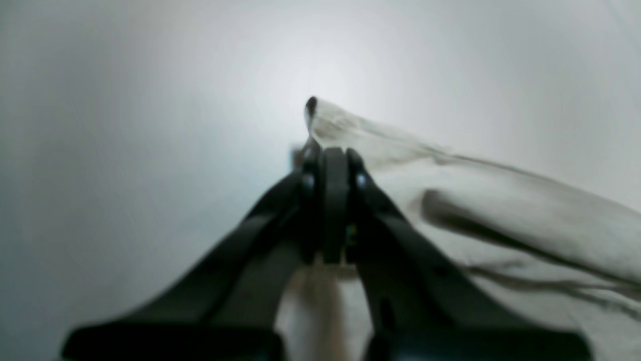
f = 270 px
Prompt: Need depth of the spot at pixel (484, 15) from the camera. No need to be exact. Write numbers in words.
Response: twenty centimetres

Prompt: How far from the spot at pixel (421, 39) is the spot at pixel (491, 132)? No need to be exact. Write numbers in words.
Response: eight centimetres

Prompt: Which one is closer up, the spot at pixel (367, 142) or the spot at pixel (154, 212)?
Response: the spot at pixel (154, 212)

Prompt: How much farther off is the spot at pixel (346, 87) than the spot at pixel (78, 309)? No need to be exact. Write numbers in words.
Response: five centimetres

